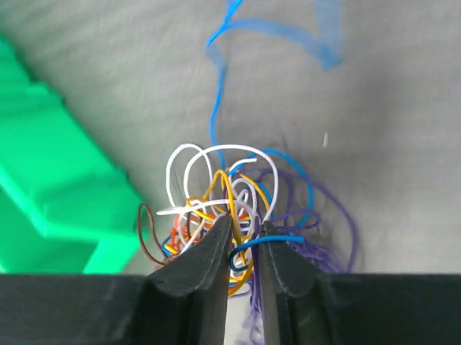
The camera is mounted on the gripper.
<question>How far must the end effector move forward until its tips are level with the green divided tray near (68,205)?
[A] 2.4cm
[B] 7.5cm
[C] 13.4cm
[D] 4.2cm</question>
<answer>[D] 4.2cm</answer>
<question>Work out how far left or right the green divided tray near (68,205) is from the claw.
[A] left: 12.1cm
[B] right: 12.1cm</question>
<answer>[A] left: 12.1cm</answer>
